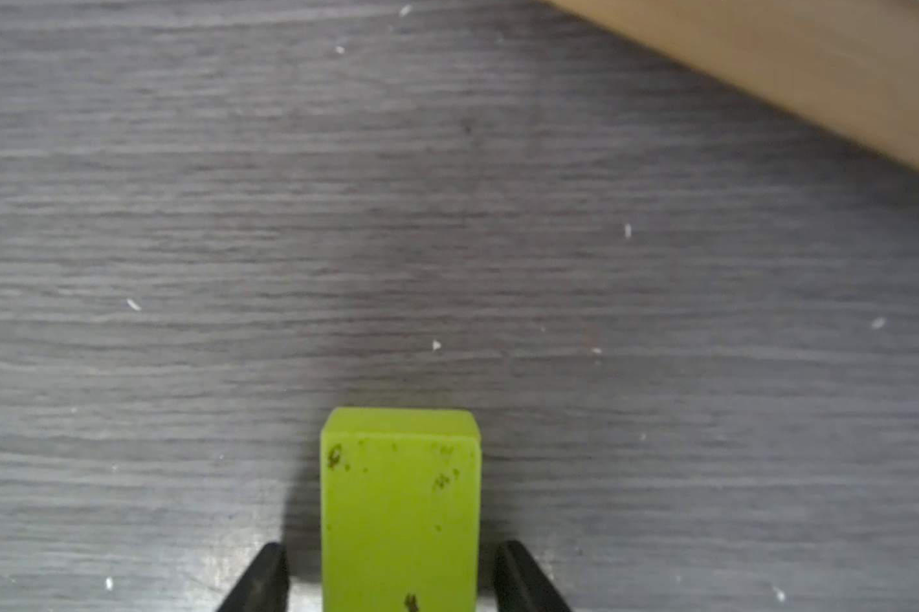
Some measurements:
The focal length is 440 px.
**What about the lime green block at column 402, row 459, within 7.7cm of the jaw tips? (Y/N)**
Y

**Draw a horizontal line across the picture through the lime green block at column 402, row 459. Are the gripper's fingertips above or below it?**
below

